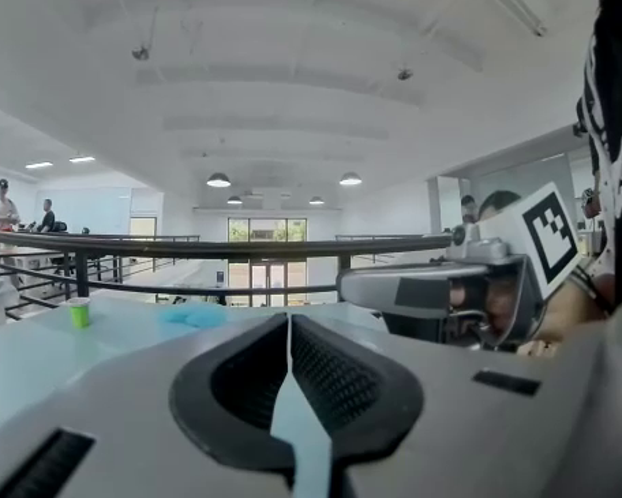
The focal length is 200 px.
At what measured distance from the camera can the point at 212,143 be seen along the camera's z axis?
185.75 inches

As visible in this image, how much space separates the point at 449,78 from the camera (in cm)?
269.2

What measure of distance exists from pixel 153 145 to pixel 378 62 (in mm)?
4845

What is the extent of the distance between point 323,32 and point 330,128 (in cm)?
269.2

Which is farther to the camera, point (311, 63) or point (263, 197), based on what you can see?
point (263, 197)

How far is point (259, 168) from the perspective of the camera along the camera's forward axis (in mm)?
6076

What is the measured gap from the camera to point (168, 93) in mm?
2688

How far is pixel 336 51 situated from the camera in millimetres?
2317

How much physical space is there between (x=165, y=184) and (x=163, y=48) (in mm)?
3396

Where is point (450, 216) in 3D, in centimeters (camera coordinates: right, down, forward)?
(354.8, -72.7, 475.6)

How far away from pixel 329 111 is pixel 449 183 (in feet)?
11.788

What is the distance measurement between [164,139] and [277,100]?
9.769 feet

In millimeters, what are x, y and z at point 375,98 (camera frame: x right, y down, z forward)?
(1402, -2999, 3506)

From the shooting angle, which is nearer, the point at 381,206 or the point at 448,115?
the point at 448,115

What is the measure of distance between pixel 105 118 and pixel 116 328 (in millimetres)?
3628

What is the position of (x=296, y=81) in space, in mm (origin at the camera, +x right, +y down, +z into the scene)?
(-192, -2909, 2900)

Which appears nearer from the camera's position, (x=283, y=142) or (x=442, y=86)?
(x=442, y=86)

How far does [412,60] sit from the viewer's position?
2.397 m

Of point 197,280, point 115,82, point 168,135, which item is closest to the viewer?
point 115,82

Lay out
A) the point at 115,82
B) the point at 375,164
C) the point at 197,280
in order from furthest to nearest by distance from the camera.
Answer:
the point at 197,280 > the point at 375,164 > the point at 115,82

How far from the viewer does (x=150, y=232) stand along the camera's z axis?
4.701 m

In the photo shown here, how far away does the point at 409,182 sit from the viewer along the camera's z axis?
15.612 feet

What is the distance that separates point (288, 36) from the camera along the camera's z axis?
6.500 feet
